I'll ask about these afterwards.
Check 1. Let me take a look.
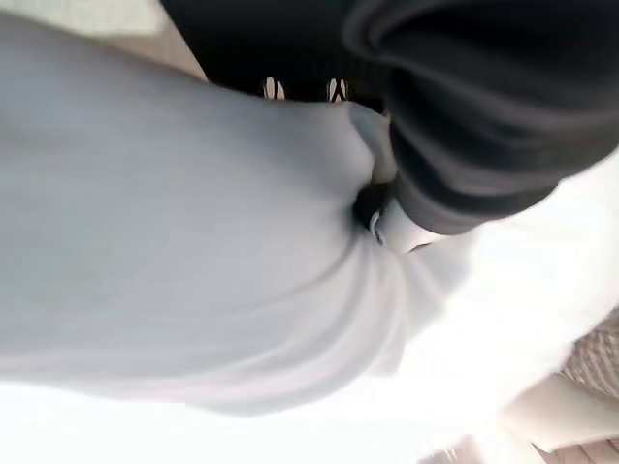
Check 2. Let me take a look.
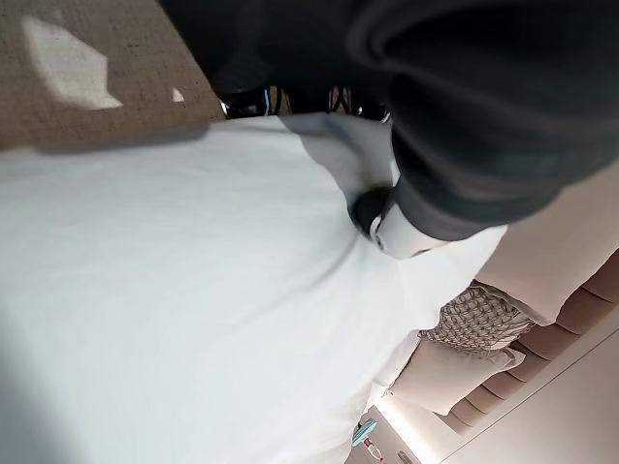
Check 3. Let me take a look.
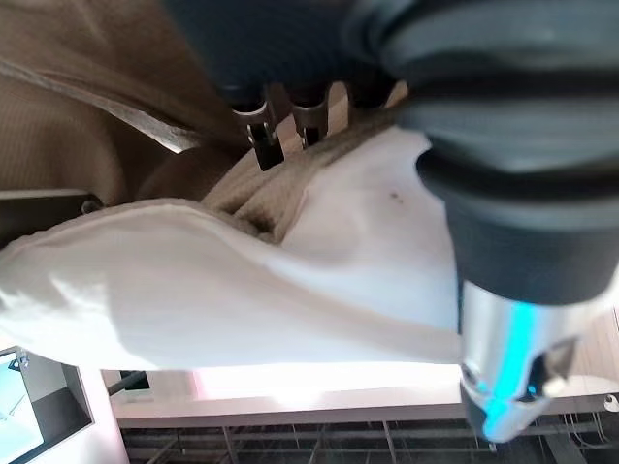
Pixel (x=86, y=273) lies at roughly 13 centimeters from the camera.
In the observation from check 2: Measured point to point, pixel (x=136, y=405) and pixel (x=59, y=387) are 2 centimeters apart.
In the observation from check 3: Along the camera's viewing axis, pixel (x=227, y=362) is 13 centimeters out.
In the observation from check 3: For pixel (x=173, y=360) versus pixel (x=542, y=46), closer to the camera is pixel (x=542, y=46).
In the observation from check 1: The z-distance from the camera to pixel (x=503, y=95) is 7 centimeters.
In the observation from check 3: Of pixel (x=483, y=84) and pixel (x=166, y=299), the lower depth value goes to pixel (x=483, y=84).
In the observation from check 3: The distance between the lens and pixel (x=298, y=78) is 8 centimeters.
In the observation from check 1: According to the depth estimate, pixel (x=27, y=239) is 10 centimeters from the camera.
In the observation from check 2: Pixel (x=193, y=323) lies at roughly 11 centimeters from the camera.
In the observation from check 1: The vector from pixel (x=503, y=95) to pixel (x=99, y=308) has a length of 13 centimeters.
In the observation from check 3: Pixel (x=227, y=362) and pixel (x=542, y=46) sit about 13 centimeters from each other.
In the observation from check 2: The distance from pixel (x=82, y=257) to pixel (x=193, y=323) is 4 centimeters.
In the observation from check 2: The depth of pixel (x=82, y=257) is 10 centimeters.
